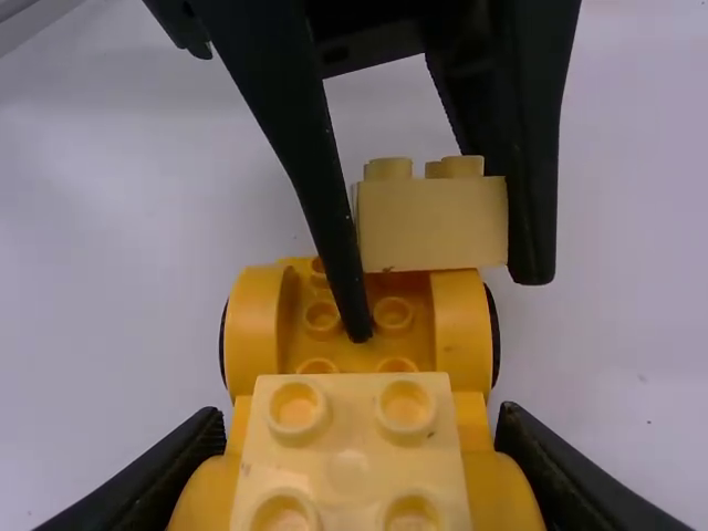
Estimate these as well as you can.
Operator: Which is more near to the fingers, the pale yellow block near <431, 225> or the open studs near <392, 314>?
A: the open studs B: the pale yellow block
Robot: A
